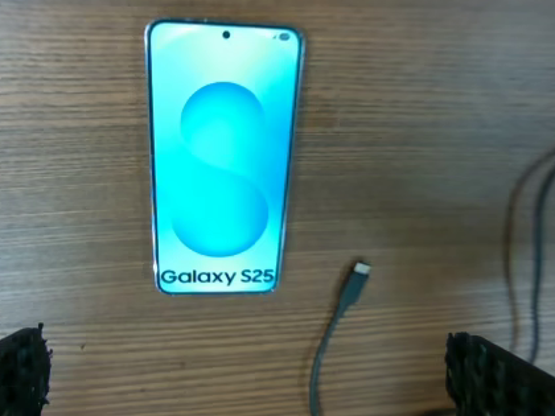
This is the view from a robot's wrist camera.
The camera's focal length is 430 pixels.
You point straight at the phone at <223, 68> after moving 14 millimeters to the left and 42 millimeters up.
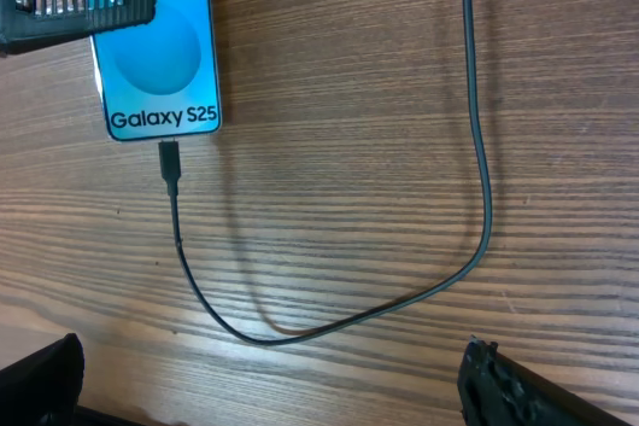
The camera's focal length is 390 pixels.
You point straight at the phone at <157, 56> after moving 70 millimeters to the left and 61 millimeters up.
